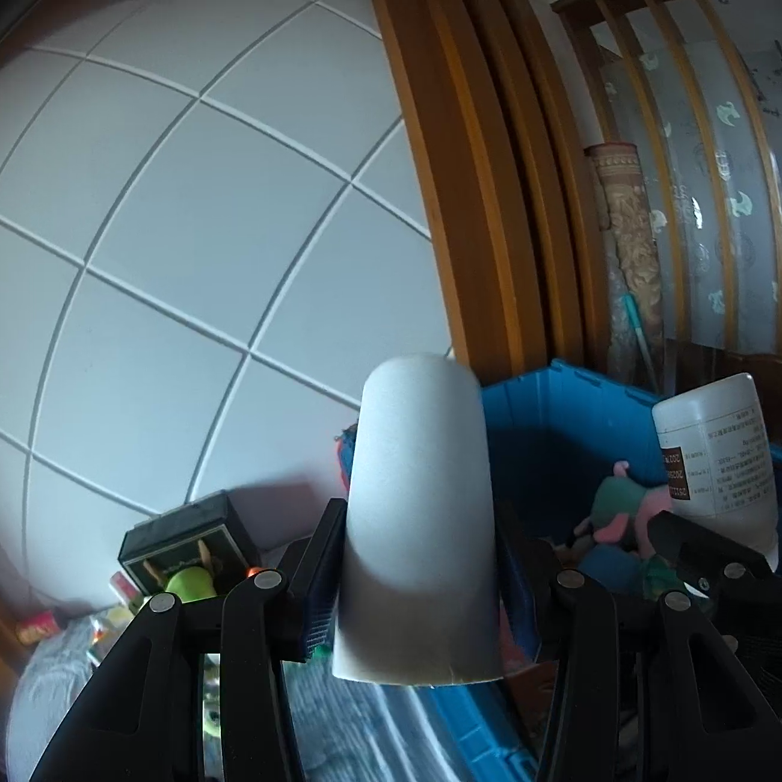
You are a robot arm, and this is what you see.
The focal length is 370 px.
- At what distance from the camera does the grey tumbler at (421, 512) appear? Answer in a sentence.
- The distance from the camera to the grey tumbler at (421, 512) is 9.0 cm.
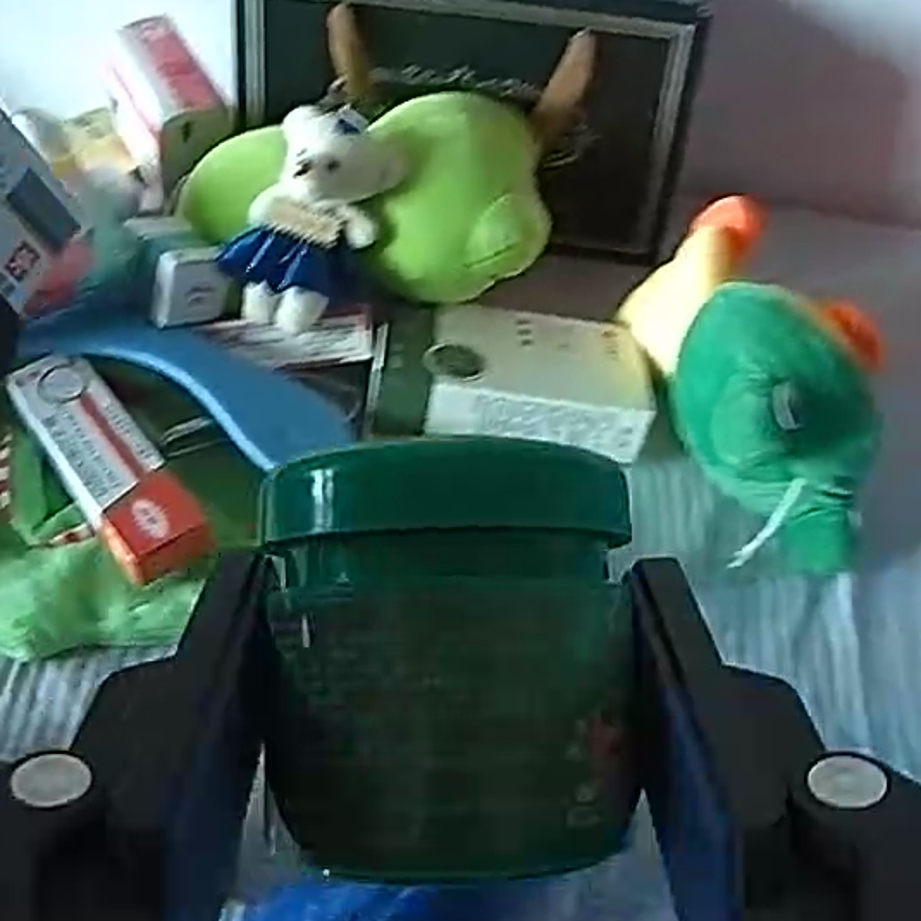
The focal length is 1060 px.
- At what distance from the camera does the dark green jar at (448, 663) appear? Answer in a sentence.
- The distance from the camera to the dark green jar at (448, 663) is 9.1 cm.
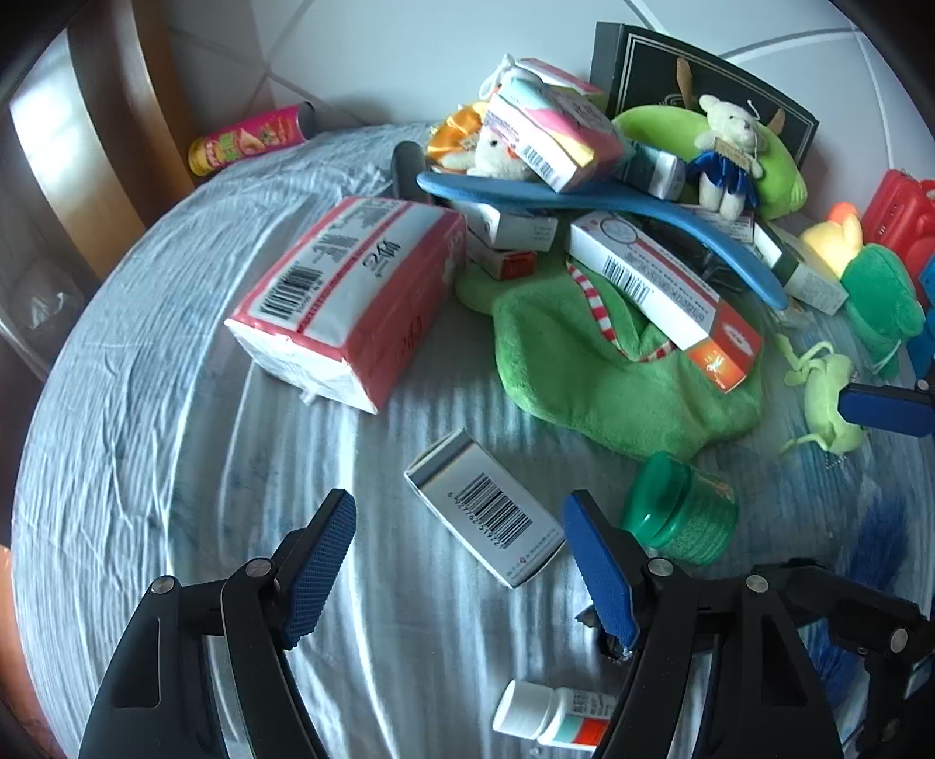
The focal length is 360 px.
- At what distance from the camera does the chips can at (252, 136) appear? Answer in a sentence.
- The distance from the camera to the chips can at (252, 136) is 34.0 cm.
